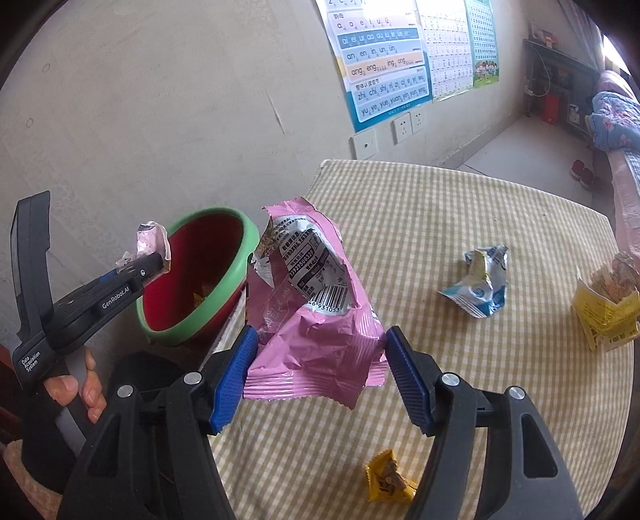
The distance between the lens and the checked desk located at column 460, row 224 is 26.9cm.
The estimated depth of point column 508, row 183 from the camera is 28.1cm.
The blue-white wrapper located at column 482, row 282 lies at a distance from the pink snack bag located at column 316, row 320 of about 16.8cm.
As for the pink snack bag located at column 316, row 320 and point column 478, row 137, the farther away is point column 478, row 137.
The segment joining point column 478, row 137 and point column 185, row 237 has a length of 138.2cm.
